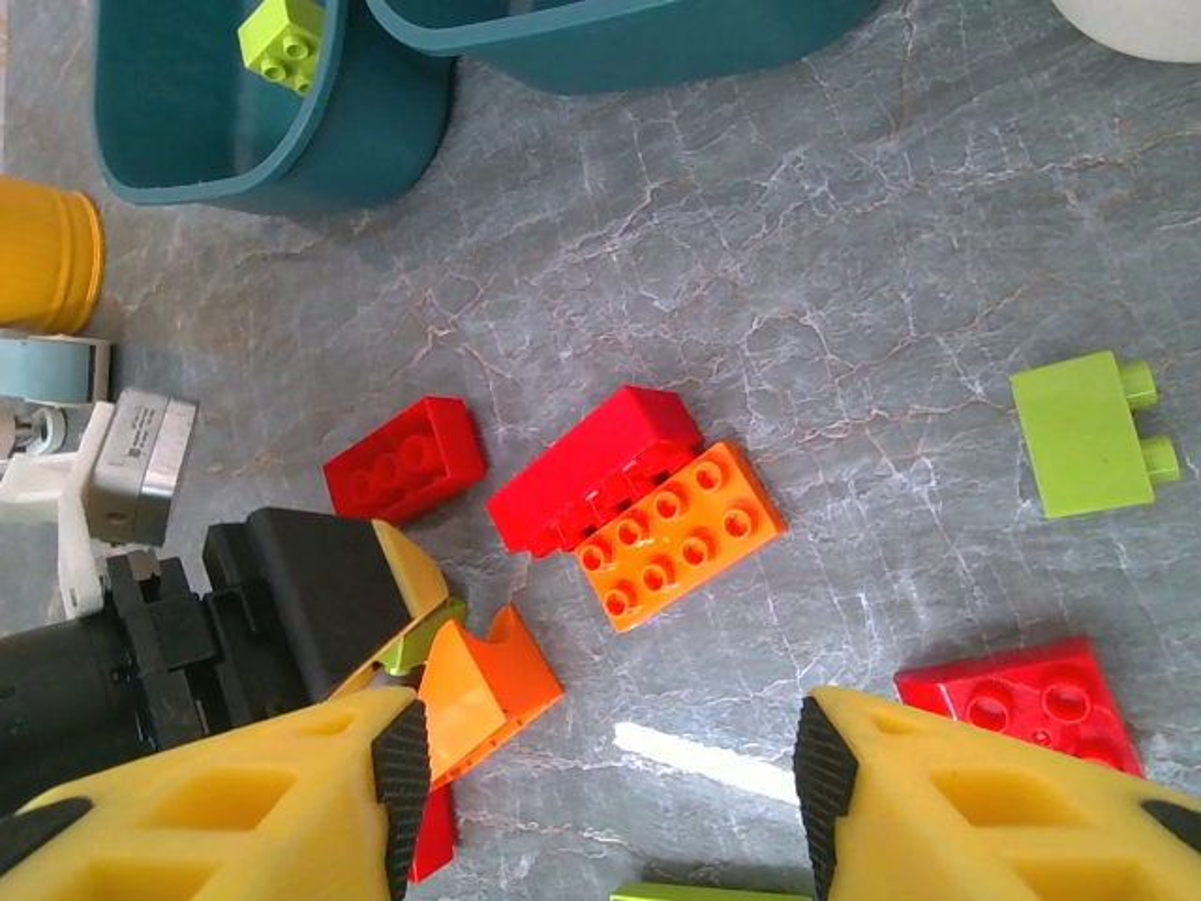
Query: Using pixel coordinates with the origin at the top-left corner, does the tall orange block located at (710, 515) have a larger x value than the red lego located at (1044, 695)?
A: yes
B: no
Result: B
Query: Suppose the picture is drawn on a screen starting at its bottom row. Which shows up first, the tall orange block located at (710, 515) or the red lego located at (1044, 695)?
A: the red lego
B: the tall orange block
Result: A
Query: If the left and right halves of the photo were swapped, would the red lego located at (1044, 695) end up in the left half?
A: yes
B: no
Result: A
